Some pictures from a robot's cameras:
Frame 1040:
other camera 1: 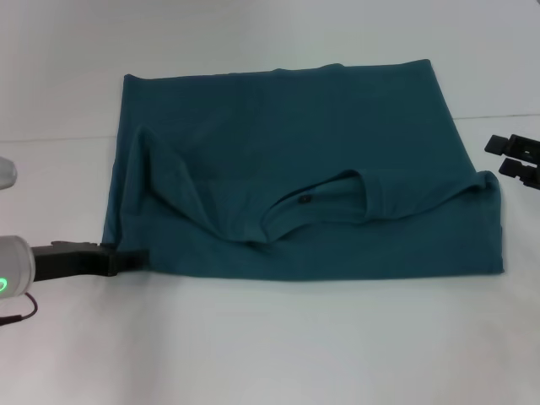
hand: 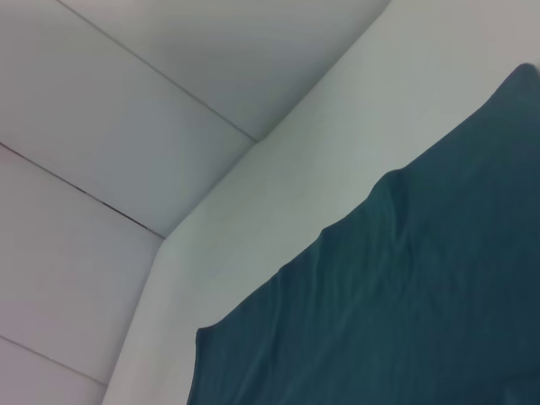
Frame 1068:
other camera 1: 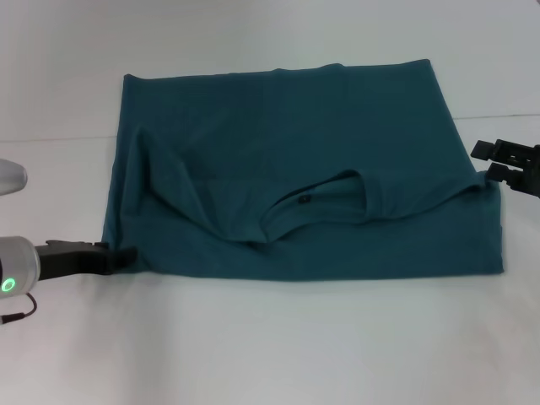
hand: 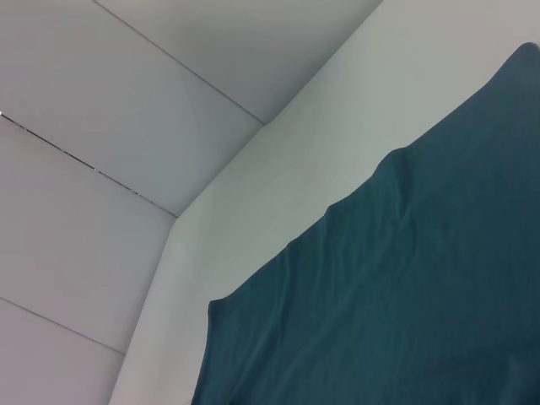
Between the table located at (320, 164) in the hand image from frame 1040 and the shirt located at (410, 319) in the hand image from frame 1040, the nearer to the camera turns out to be the shirt.
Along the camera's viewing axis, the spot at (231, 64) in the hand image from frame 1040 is 0.986 meters out.
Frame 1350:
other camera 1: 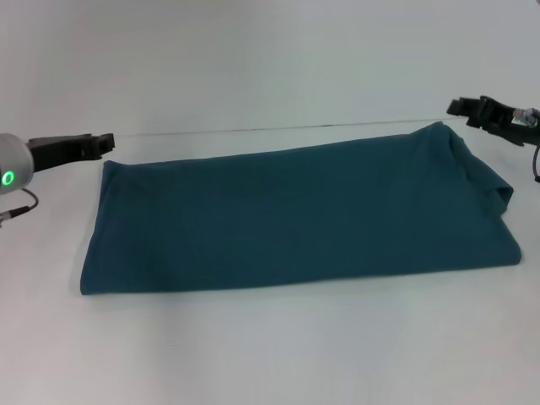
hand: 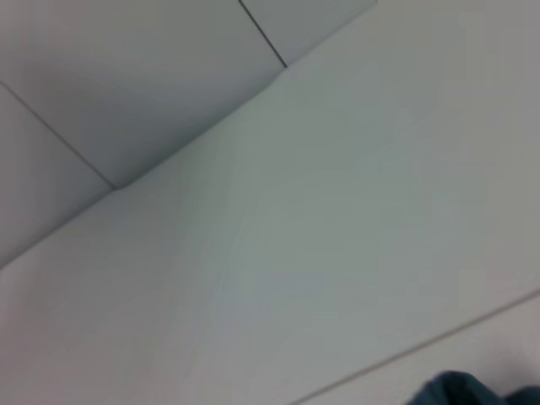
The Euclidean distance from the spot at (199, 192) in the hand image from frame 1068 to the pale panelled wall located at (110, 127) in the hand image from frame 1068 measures 0.254 meters.
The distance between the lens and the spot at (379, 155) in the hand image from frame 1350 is 0.505 meters.
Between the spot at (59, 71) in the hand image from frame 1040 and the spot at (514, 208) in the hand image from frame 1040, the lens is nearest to the spot at (514, 208) in the hand image from frame 1040.
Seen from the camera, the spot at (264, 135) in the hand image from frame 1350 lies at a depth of 0.714 meters.
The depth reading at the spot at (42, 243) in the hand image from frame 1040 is 1.143 meters.
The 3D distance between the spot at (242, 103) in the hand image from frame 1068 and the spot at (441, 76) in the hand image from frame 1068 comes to 0.548 meters.
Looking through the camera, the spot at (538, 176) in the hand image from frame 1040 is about 0.393 meters away.
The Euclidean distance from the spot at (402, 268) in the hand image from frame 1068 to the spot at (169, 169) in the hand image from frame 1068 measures 0.860 meters.
